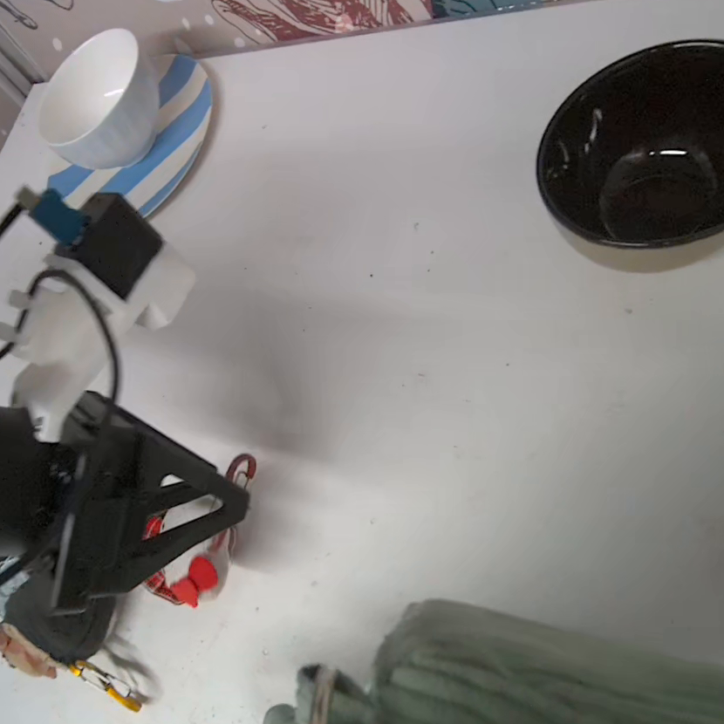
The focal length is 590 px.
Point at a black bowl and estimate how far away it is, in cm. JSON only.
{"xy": [675, 141], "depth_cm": 31.0}
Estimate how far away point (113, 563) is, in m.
0.233
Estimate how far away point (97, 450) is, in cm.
21.3
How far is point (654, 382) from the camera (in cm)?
30.7
